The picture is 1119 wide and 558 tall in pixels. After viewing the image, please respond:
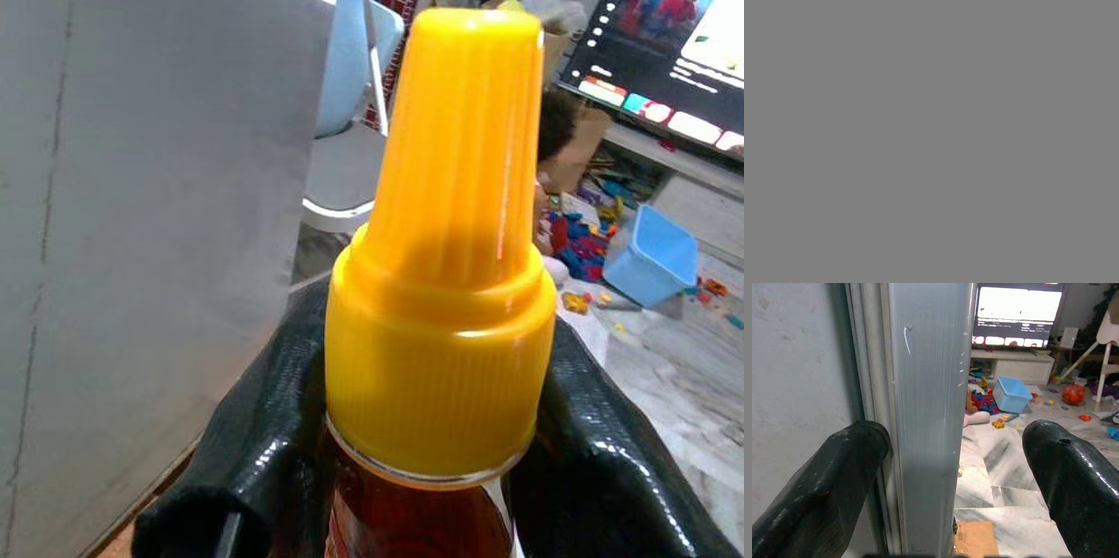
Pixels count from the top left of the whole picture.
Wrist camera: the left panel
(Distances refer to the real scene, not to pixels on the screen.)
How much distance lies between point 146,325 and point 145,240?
95 millimetres

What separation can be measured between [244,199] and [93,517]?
1.287 feet

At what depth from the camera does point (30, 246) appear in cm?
29.1

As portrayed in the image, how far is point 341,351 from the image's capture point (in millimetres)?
61

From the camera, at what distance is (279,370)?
65 mm

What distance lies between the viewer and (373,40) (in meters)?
0.987

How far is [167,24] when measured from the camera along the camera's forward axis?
30.5cm

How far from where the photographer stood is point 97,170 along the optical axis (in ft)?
1.011

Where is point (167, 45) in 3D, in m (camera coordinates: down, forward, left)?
(-0.152, 0.312, 0.137)

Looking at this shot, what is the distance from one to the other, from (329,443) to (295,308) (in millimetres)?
23

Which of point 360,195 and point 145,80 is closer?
point 145,80

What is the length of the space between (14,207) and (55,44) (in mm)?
95

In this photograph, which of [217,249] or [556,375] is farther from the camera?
[217,249]

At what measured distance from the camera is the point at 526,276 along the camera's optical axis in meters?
0.059

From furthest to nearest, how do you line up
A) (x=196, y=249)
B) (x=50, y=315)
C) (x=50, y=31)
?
(x=196, y=249) > (x=50, y=315) > (x=50, y=31)

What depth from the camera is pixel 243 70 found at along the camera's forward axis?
0.395 metres

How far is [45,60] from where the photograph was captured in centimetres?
24.7

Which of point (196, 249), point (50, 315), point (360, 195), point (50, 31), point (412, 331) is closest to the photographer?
point (412, 331)

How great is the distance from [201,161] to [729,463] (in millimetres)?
1346

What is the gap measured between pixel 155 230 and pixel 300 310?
35.4cm

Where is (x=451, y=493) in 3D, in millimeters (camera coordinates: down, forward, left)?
(30, 64, -11)

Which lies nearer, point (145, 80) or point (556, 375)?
point (556, 375)

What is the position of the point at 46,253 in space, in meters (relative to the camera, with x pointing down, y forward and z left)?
(-0.013, 0.304, 0.212)
